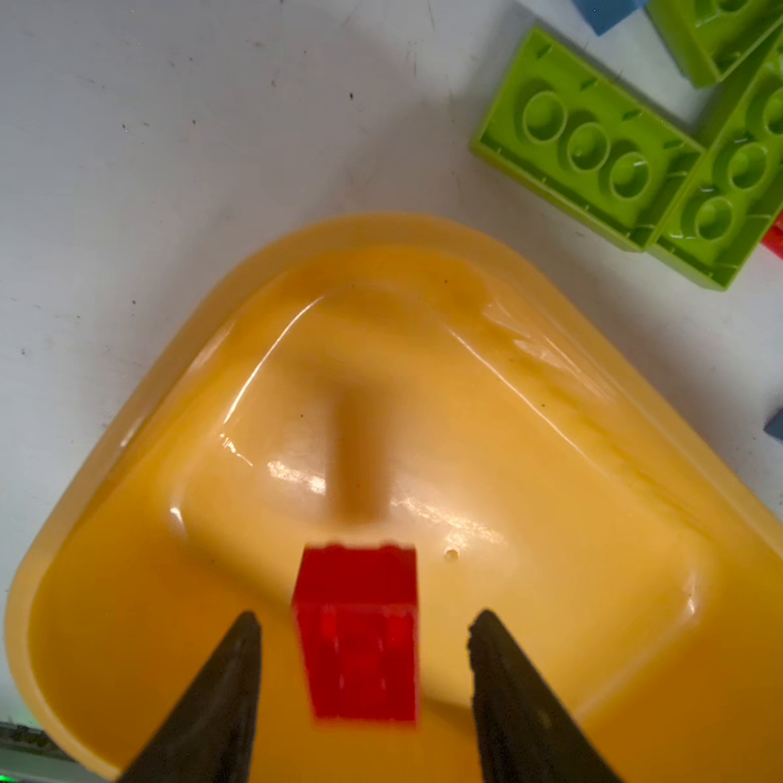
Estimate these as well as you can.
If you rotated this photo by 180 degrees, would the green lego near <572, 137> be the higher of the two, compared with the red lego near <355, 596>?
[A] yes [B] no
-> B
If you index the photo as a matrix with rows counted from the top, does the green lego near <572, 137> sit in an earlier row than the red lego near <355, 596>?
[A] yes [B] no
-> A
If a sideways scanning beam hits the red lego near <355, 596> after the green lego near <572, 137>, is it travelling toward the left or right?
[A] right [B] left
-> B
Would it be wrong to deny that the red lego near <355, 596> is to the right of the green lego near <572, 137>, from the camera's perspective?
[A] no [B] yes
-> A
